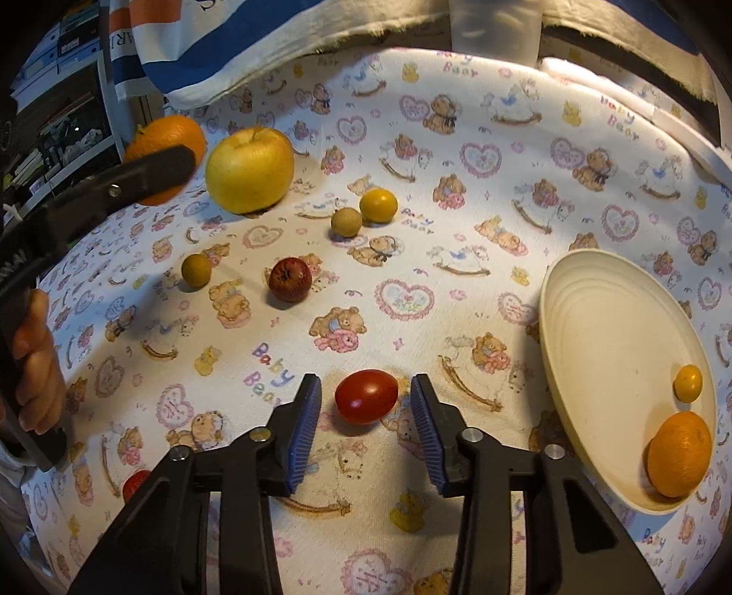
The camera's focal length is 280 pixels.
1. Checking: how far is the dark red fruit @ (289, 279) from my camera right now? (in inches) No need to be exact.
6 in.
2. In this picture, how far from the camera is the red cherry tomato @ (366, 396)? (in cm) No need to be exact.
11 cm.
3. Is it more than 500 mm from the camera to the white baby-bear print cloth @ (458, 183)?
No.
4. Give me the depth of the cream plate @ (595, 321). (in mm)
145 mm.
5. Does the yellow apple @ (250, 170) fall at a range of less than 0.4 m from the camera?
Yes.
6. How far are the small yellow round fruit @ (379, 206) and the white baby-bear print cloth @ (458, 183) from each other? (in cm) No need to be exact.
8 cm.
